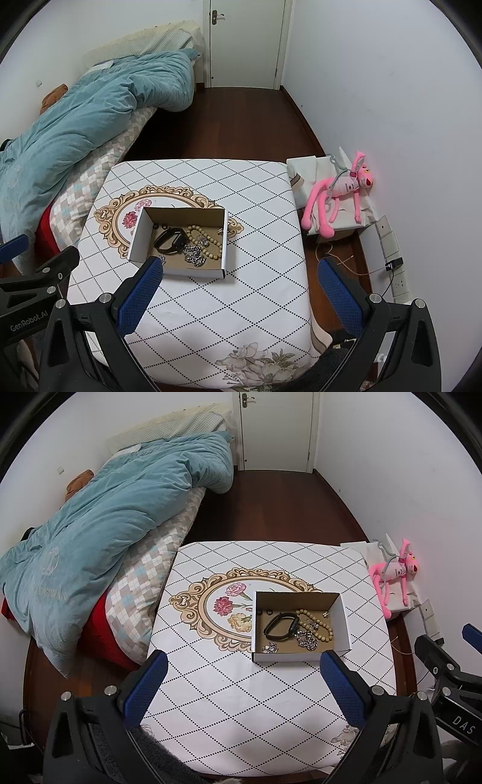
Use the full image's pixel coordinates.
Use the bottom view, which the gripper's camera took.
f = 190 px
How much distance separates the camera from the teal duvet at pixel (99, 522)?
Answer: Approximately 13.7in.
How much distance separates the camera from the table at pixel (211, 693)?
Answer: Approximately 12.5in.
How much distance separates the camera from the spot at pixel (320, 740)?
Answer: Approximately 9.9in.
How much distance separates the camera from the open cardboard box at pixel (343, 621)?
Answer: Approximately 12.4in.
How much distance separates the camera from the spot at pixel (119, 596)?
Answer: Approximately 15.5in.
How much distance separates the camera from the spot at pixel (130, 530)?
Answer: Approximately 16.0in.
